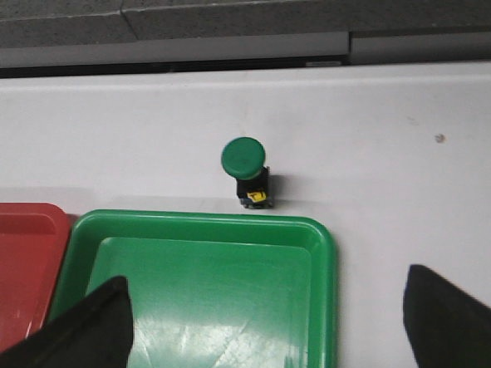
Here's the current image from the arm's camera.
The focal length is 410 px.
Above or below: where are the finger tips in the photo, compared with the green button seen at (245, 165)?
below

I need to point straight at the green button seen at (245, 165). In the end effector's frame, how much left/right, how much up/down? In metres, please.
0.019 left and 0.029 down

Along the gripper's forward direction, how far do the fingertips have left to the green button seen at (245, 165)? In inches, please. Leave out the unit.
8.8

